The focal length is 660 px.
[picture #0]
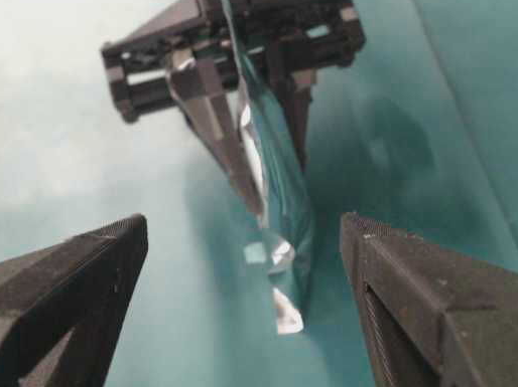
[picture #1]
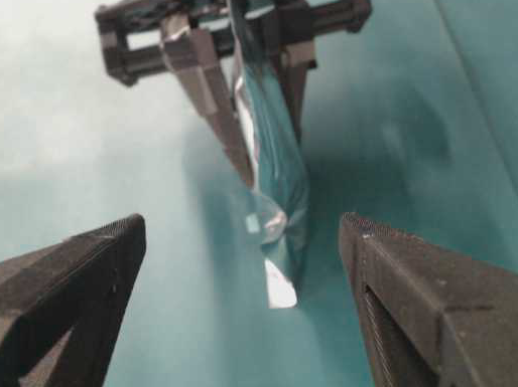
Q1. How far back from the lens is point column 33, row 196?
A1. 44.8cm

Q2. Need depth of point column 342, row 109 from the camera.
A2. 42.6cm

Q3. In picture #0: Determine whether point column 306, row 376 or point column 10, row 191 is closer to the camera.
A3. point column 306, row 376

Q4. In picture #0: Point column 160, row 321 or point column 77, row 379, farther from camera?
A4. point column 160, row 321

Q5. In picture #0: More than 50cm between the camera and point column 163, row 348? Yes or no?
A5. no

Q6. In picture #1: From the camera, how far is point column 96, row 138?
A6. 46.0cm

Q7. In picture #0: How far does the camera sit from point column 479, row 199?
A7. 39.0cm

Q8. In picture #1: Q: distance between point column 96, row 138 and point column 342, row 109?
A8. 17.2cm

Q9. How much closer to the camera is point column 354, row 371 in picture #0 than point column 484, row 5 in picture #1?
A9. 8.3cm

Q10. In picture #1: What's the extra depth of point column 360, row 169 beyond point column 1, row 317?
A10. 32.3cm

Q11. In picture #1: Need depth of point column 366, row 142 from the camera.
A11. 41.1cm

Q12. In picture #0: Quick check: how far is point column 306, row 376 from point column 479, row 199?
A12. 14.6cm

